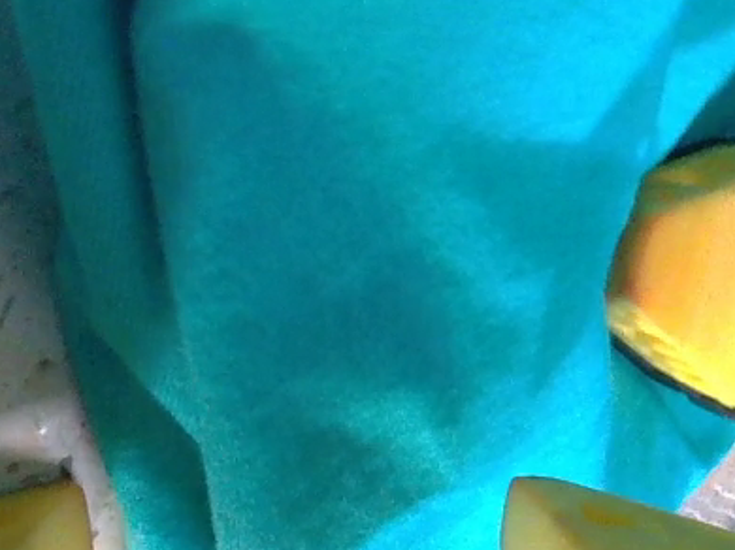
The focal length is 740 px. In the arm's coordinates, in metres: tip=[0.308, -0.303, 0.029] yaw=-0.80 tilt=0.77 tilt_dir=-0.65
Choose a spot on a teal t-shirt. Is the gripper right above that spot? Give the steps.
Teal t-shirt: pixel (434, 266)
Where the gripper would land: (292, 515)
Error right in the picture ≈ 0.019 m
Error up in the picture ≈ 0.031 m
Picture right, in the arm's axes = (cos(yaw), sin(yaw)) = (cos(-0.80), sin(-0.80)) = (0.697, -0.717)
Picture up, in the arm's axes = (-sin(yaw), cos(yaw)) = (0.717, 0.697)
Move = error right · picture right + error up · picture up = 0.019 · (0.697, -0.717) + 0.031 · (0.717, 0.697) = (0.035, 0.008) m
Target = tip + move = (0.308, -0.303) + (0.035, 0.008) = (0.343, -0.295) m
Length of the move = √(0.035² + 0.008²) = 0.036 m
Lined up (within 0.02 m)? 0.036 ≥ 0.02, so no
